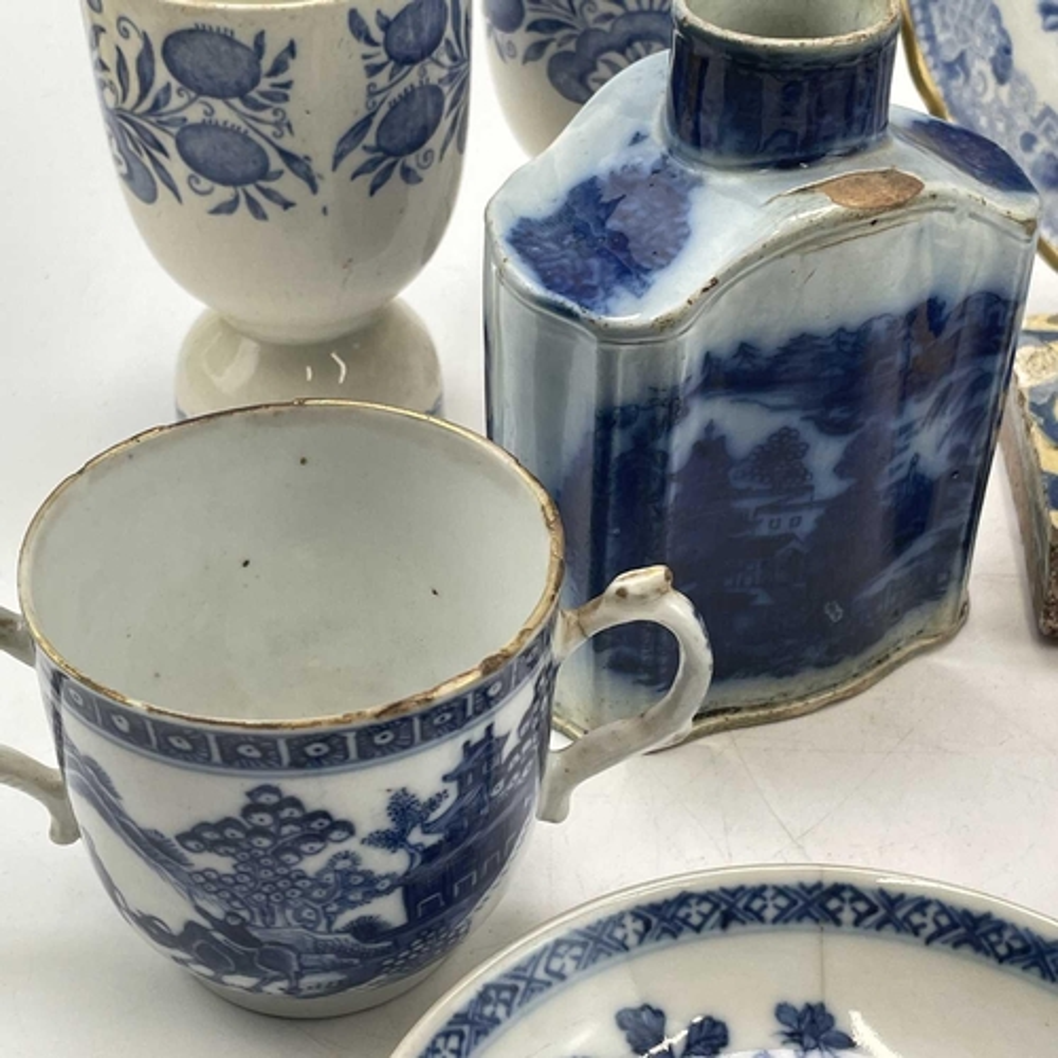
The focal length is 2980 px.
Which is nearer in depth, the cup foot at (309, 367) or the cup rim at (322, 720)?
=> cup rim
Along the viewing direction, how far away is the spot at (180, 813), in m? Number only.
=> 0.40
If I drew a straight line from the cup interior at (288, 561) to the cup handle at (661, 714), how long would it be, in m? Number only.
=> 0.08
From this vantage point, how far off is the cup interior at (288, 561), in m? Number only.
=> 0.49
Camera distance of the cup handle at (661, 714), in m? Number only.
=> 0.44
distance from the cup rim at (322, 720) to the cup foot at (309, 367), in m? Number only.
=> 0.17
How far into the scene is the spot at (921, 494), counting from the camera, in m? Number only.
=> 0.50
